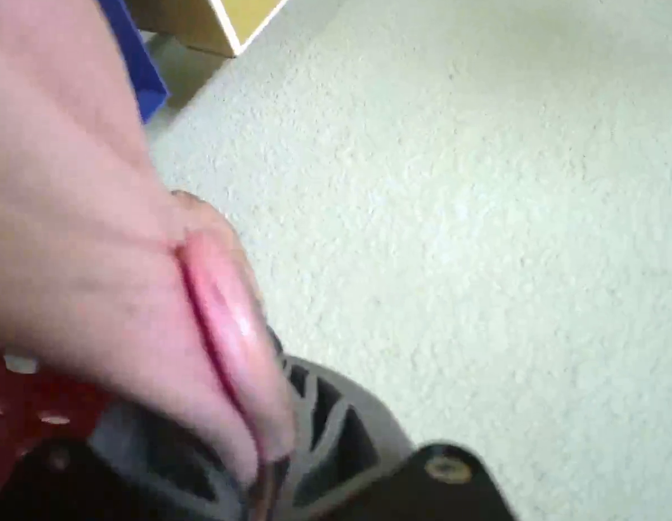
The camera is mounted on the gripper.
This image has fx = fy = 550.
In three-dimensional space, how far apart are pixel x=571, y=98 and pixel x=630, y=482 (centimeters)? Around 19.9 centimeters.
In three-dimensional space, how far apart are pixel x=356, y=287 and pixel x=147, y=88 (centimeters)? Around 15.0 centimeters.
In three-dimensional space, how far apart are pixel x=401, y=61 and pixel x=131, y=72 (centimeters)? Around 17.1 centimeters.
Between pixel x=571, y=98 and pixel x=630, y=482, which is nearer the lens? Pixel x=630, y=482.
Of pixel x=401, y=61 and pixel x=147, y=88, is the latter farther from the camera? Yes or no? No.
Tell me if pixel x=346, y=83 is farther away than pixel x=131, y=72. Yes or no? Yes.
